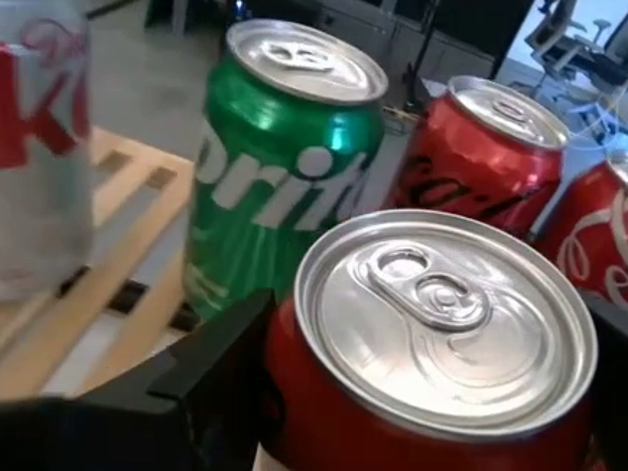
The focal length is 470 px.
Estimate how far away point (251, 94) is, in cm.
14.5
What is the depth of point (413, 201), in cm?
19.2
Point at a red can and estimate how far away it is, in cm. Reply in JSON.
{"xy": [428, 353], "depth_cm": 7.6}
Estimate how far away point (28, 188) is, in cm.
15.7
